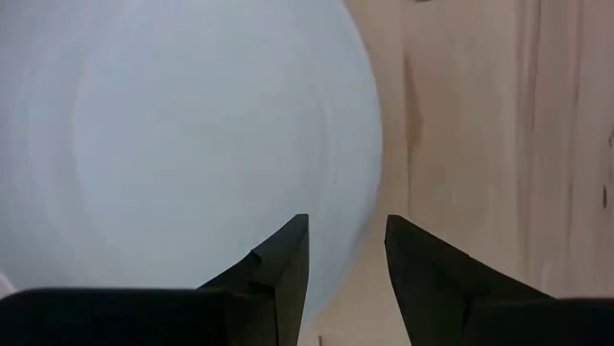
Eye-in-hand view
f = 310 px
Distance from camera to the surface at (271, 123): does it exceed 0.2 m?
No.
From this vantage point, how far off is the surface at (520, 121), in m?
0.136 m.
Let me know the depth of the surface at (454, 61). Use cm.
14.0 cm.
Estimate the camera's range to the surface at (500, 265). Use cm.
14.1 cm.
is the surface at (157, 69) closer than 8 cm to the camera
No.
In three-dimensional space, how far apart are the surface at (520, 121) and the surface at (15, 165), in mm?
259 mm.
